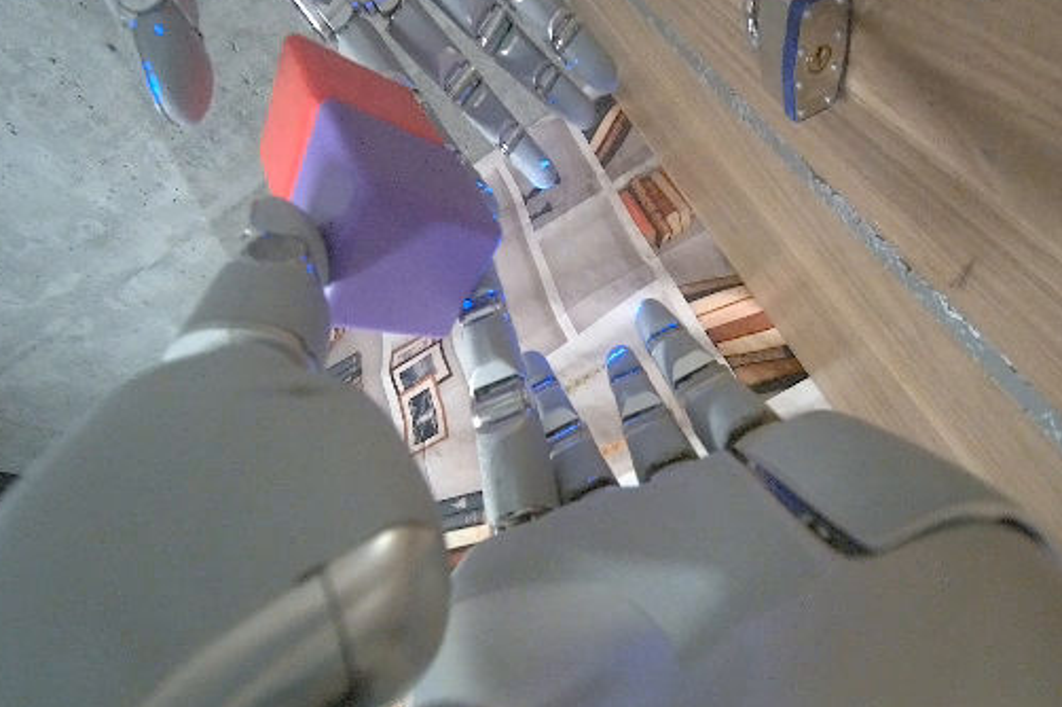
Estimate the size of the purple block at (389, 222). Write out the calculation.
Real size ≈ 5.3 cm
Edges: (347, 325), (424, 139)
Size in pixels = √((424 - 347)² + (325 - 139)²) = 201 px
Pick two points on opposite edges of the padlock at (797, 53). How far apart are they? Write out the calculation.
Real size ≈ 4.4 cm
Edges: (756, 53), (847, 53)
Size in pixels = 847 - 756 = 91 px
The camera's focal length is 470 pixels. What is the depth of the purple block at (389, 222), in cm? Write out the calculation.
Distance = focal length · real size / size in pixels = 470 · 5.3 / 201 = 12.4 cm
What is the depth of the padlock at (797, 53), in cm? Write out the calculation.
Distance = focal length · real size / size in pixels = 470 · 4.4 / 91 = 22.7 cm
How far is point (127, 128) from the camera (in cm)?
68.2
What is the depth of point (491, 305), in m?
0.142
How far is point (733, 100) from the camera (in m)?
0.367
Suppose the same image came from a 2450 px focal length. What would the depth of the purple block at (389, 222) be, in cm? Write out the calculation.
Distance = focal length · real size / size in pixels = 2450 · 5.3 / 201 = 64.6 cm
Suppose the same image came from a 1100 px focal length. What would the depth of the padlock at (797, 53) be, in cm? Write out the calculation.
Distance = focal length · real size / size in pixels = 1100 · 4.4 / 91 = 53.2 cm
